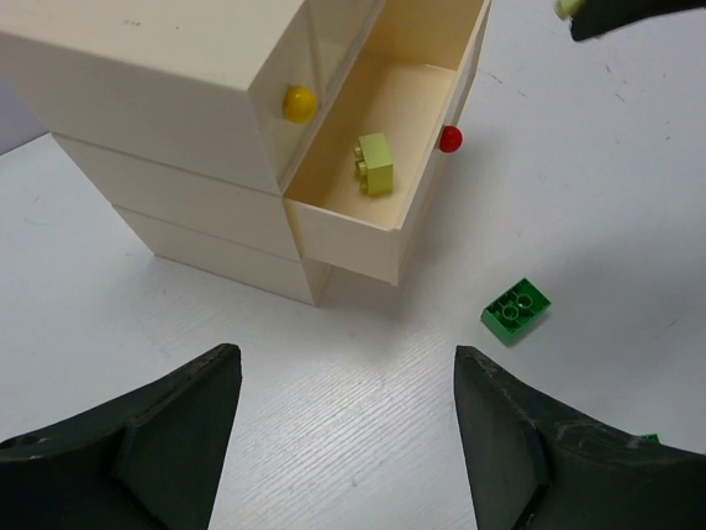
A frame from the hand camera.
Input: Suppose a depth sensor's output is colored so far things are bright and near things are dark. Which of the green brick seen at x=521, y=305 or the yellow knob seen at x=299, y=101 shows up darker?
(A) the green brick
(B) the yellow knob
Output: B
Input: Which way, leftward or rightward in the camera's view, must the red knob seen at x=452, y=136 be slid to knock into the yellow knob seen at x=299, y=101?
(A) leftward
(B) rightward
Output: A
Input: Picture this frame reflected across its horizontal center line. On which side of the red knob seen at x=452, y=136, right or left, does the yellow knob seen at x=299, y=101 land?
(A) right
(B) left
Output: B
Input: Which side of the gripper, left or right, faces toward the green brick seen at x=521, y=305 in the camera image?
(A) left
(B) right
Output: B
